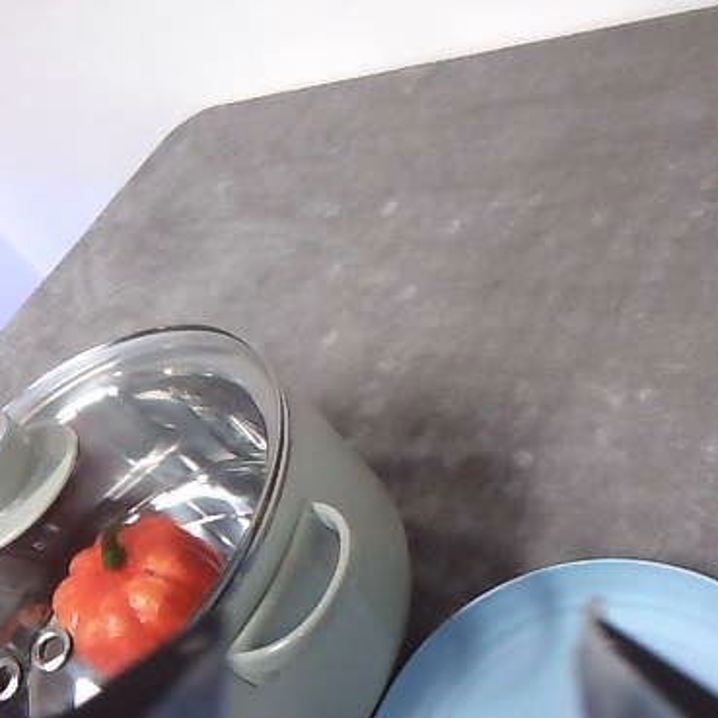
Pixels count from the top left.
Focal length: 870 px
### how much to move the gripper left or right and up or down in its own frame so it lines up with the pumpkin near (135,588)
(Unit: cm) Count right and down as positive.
[-12.2, 12.5]

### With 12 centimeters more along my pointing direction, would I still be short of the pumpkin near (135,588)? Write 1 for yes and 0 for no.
1

